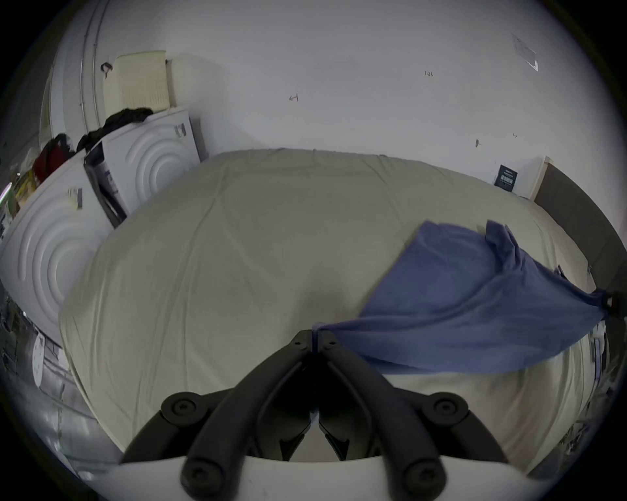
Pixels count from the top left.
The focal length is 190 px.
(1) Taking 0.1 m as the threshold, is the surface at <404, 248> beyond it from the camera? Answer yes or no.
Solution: yes
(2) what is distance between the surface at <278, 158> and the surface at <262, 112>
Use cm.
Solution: My estimate is 41.3 cm.
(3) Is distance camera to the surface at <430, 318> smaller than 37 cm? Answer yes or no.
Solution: yes
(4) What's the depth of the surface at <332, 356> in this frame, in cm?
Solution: Maybe 7.8 cm.
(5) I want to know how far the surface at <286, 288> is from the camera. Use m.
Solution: Estimated at 0.249 m.
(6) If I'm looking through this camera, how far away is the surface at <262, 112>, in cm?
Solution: It's 79.1 cm away.
